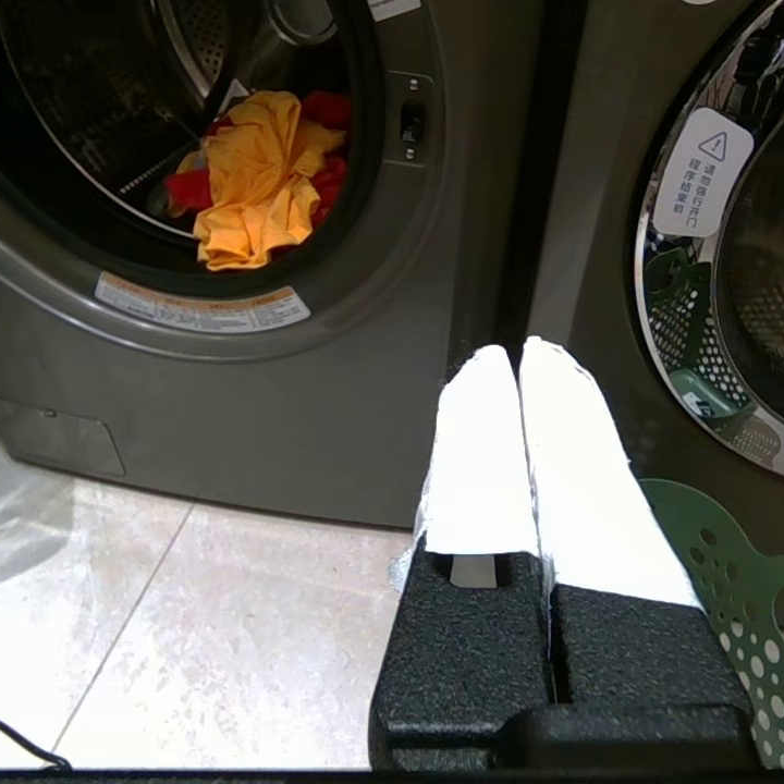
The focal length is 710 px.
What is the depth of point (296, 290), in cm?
75.1
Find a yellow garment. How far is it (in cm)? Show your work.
Pixel: (264, 154)
Edge pixels: (230, 268), (289, 93)
Apparent size = √((289 − 230)² + (268 − 93)²) = 185 px
Actual size ≈ 20.1 cm
Distance from the camera = focal length × actual size / apparent size = 710 × 20.1 / 185 = 77.1 cm
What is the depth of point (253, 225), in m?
0.763
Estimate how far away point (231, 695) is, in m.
0.805
